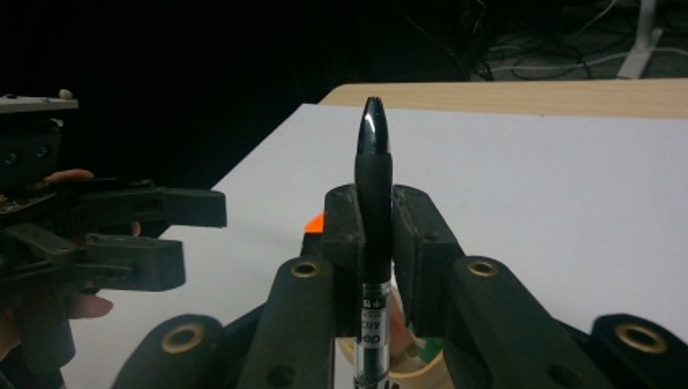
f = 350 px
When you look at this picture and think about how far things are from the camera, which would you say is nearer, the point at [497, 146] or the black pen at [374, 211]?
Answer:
black pen at [374, 211]
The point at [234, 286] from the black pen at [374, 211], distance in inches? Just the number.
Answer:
12.7
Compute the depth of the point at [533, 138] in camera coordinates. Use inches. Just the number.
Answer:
13.9
